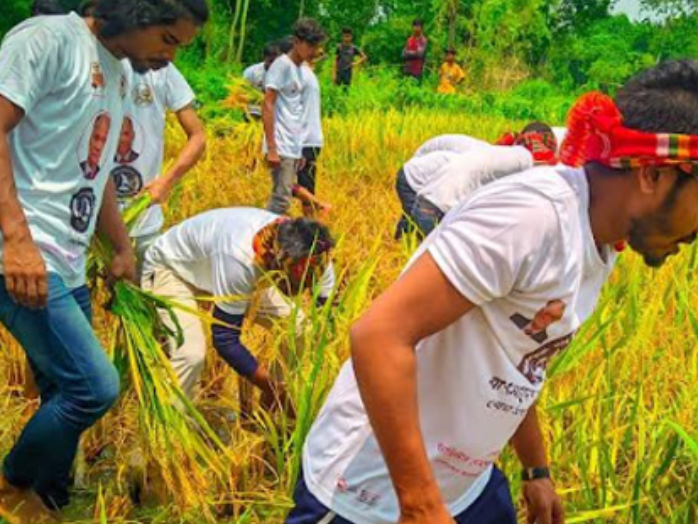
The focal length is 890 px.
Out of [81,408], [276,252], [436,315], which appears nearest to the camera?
[436,315]

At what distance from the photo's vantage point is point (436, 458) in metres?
1.22

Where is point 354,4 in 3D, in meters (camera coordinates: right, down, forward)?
(0.13, -5.52, 19.34)

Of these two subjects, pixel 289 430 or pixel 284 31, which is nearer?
pixel 289 430

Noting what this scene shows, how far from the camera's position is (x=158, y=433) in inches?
91.5

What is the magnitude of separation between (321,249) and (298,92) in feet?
9.00

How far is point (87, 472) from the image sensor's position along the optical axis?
102 inches

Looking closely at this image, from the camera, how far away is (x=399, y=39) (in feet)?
65.3

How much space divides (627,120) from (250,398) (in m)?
2.00

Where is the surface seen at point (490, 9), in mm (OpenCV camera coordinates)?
(2926, -5200, 18247)

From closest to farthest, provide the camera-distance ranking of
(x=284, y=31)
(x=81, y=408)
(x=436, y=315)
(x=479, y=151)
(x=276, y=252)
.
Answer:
(x=436, y=315) → (x=81, y=408) → (x=276, y=252) → (x=479, y=151) → (x=284, y=31)

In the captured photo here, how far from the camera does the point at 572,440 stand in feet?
7.24

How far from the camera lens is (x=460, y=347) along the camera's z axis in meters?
1.17

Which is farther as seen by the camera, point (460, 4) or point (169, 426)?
point (460, 4)

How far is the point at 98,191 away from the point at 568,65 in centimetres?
2402

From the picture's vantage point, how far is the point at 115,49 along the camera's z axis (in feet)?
7.13

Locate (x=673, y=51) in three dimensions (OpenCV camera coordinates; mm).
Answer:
(9872, -6435, 26382)

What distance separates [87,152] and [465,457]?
1299 millimetres

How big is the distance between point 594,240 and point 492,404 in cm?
26

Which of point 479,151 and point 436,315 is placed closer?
point 436,315

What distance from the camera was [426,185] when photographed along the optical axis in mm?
3961

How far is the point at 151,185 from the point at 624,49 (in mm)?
23848

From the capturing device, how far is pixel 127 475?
2.52 meters
